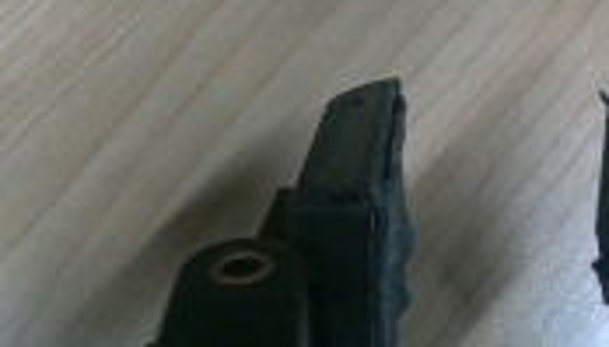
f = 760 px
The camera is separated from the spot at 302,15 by 5.4 inches.
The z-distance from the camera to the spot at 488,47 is 5.3 inches.
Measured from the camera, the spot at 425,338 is 4.9 inches away.
